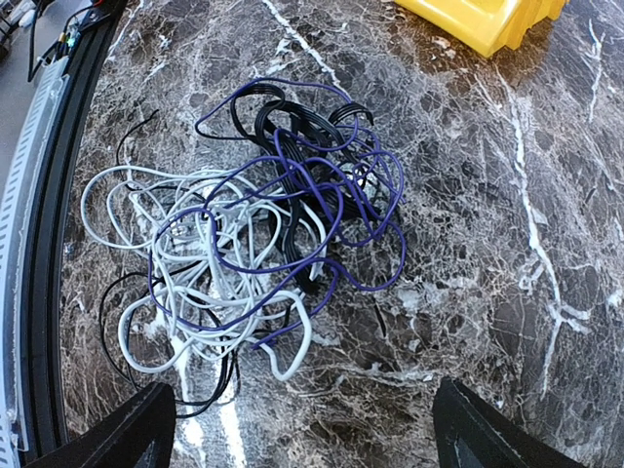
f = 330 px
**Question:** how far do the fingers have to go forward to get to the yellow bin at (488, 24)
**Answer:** 15.0 cm forward.

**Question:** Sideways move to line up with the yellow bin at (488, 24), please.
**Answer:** Just about 12.2 cm to the right.

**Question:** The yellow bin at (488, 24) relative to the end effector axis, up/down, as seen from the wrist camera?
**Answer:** Just 14.0 cm up.

